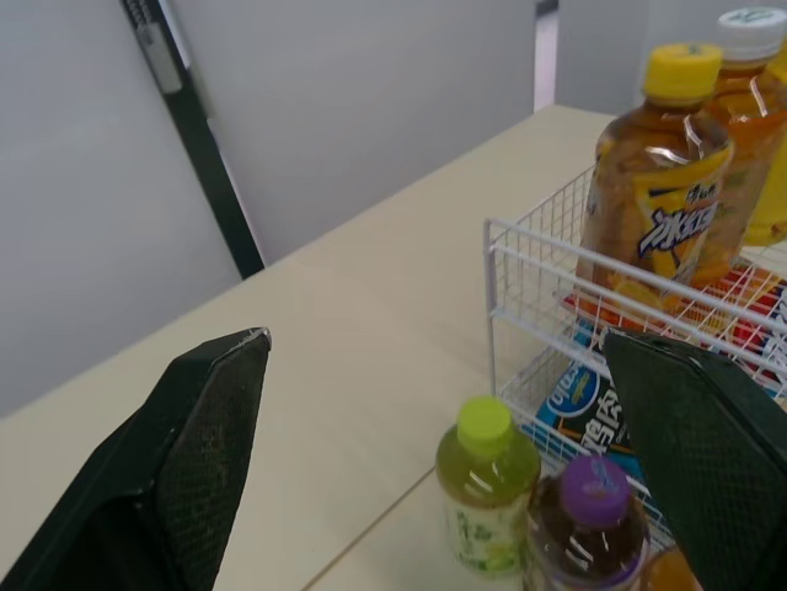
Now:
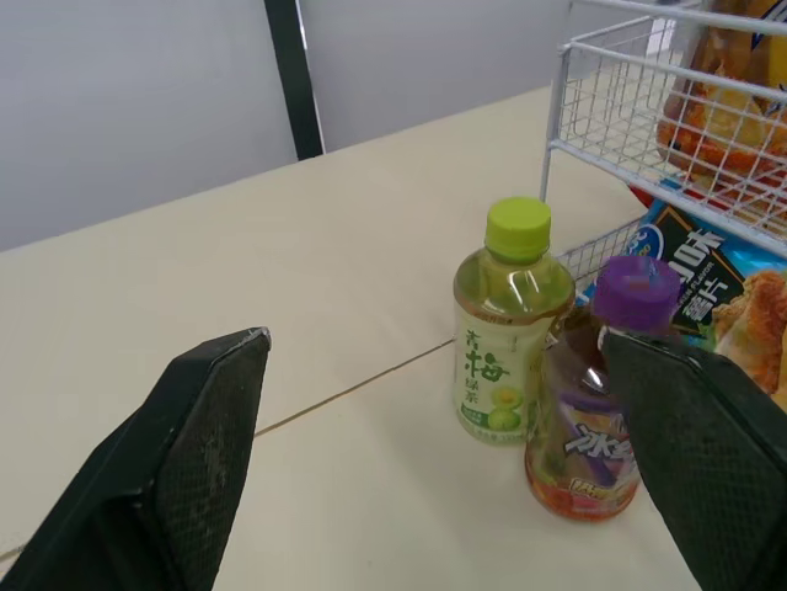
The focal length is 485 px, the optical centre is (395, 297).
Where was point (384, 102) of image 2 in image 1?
[311, 197]
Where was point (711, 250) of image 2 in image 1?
hidden
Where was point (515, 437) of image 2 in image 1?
[511, 572]
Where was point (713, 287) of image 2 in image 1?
hidden
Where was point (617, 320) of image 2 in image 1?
[585, 519]
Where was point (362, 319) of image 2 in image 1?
[345, 461]
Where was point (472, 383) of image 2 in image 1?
[467, 542]
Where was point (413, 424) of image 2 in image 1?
[418, 570]
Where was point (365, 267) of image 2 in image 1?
[336, 401]
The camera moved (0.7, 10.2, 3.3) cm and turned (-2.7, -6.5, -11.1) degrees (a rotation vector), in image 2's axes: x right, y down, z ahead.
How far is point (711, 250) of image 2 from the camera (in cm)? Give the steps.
In image 1: hidden, so can't triangulate
Estimated depth ≈ 27.1 cm
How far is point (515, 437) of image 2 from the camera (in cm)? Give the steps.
In image 1: (511, 572)
Lens distortion: small
Corrected for the turn = (511, 572) rotated by (2.7, 6.5, 11.1) degrees = (513, 572)
Parallax in y = 572 - 437 = 135 px
Pixels from centre = 572 - 297 = 275 px
Depth = (focal length · move down - pixels from centre · move ahead) / parallax = (485 · 10.2 - 275 · 3.3) / 135 = (4947 - 907.5) / 135 = 4039.5 / 135 = 29.9 cm
